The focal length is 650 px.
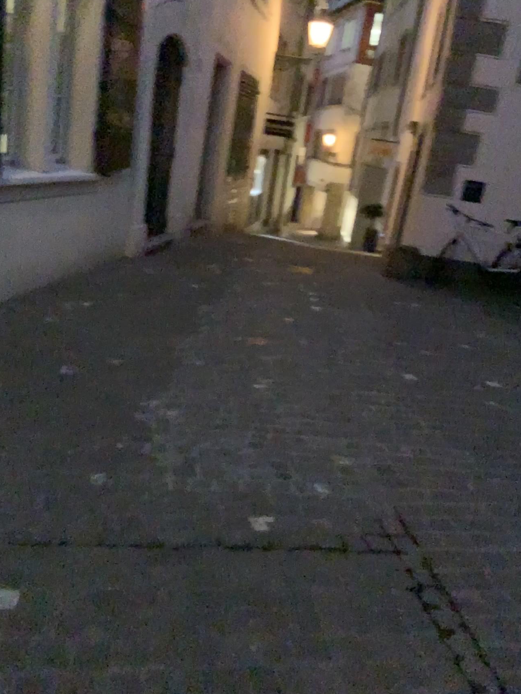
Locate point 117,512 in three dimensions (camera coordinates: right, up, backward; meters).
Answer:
(-0.52, -0.61, -2.40)

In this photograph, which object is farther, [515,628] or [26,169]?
[26,169]

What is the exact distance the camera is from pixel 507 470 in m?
3.23

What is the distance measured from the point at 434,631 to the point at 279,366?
2.43 metres

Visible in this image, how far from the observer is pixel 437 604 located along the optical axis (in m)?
2.20

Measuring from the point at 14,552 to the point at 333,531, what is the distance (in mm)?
1155

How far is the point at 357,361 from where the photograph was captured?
4715 mm

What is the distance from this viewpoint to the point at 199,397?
11.9ft

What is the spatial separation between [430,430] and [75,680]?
245 cm

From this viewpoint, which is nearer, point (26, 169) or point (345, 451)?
point (345, 451)

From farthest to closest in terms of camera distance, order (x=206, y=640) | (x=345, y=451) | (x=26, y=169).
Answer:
(x=26, y=169)
(x=345, y=451)
(x=206, y=640)

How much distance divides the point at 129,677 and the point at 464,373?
356cm

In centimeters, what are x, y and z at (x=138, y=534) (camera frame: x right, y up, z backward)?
(-42, -65, -229)

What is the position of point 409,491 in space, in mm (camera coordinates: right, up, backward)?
(669, -649, -2937)

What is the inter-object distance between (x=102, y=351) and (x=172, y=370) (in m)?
0.47

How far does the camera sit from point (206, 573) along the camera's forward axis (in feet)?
7.04

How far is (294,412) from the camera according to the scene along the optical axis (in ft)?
11.9

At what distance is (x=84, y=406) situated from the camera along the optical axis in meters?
3.25

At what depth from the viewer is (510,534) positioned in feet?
8.73

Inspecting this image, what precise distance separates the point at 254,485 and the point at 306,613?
78cm

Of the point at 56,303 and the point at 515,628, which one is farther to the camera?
the point at 56,303

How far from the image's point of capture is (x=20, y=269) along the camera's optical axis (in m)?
4.82

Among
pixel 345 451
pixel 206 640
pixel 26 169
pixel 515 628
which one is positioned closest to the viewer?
pixel 206 640
